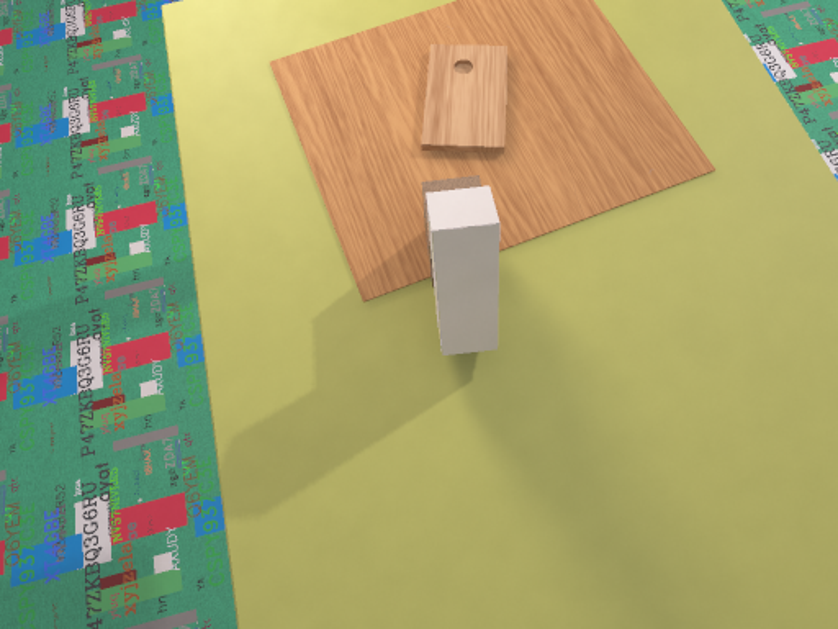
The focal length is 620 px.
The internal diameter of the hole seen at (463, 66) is 1.8 centimetres.
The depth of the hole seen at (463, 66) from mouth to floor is 0.5 centimetres.
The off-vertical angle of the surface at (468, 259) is 21 degrees.
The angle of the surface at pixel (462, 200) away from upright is 69 degrees.
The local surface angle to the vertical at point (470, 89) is 90 degrees.
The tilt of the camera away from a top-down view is 23 degrees.
